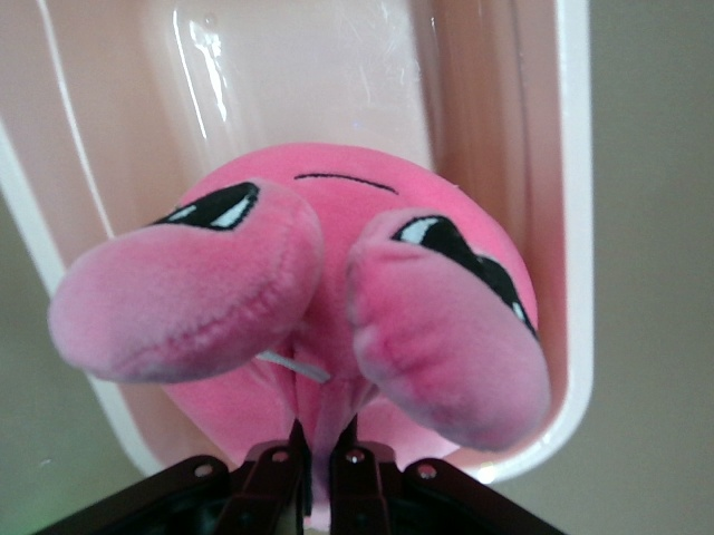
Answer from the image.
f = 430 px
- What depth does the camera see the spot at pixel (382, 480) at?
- 11.2 centimetres
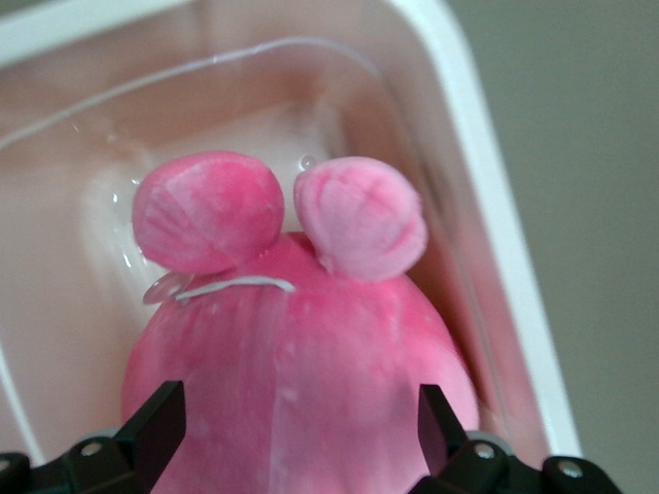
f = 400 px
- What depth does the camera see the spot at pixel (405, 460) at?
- 15.7 centimetres
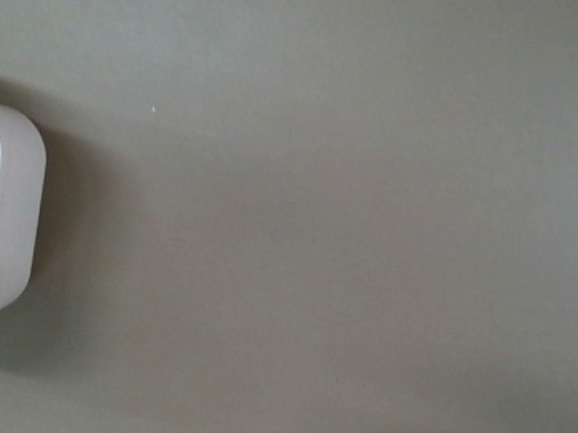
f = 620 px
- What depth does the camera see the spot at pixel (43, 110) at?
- 59.5 centimetres
